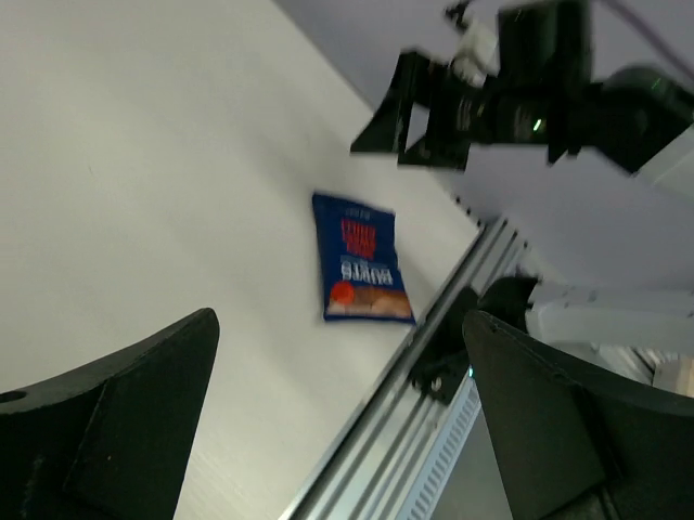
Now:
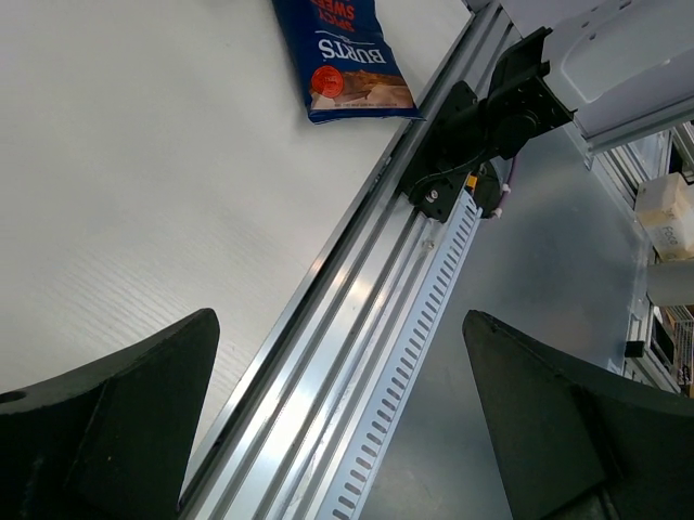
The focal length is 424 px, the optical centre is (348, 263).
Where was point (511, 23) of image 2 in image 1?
[515, 233]
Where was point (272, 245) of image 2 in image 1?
[304, 423]
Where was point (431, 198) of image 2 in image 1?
[435, 385]
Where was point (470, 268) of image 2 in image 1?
[472, 446]
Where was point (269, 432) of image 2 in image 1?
out of view
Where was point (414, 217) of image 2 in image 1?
[422, 400]
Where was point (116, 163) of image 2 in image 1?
hidden
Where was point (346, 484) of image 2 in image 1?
out of view
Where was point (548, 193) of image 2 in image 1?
hidden
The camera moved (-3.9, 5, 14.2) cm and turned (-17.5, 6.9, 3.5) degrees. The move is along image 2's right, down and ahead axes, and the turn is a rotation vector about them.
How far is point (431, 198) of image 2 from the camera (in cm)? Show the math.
Match in image 1: (435, 385)
Lens distortion: small
Corrected for the turn = (435, 385) rotated by (17.5, -6.9, -3.5) degrees = (383, 248)
Shift in y = 248 - 198 = 50 px
Pixels from centre = 248 - 263 = -15 px
Depth = (focal length * move down - pixels from centre * move ahead) / shift = (424 * 5 - (-15) * 14.2) / 50 = (2120 - (-213)) / 50 = 2333 / 50 = 46.7 cm
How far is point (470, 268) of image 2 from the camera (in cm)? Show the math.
Match in image 1: (472, 446)
Lens distortion: small
Corrected for the turn = (472, 446) rotated by (17.5, -6.9, -3.5) degrees = (417, 298)
Shift in x = 417 - 470 = -53 px
Pixels from centre = 417 - 348 = 69 px
Depth = (focal length * move right - pixels from centre * move ahead) / shift = (424 * (-3.9) - 69 * 14.2) / (-53) = (-1653.6 - 979.8) / (-53) = -2633.4 / (-53) = 49.7 cm
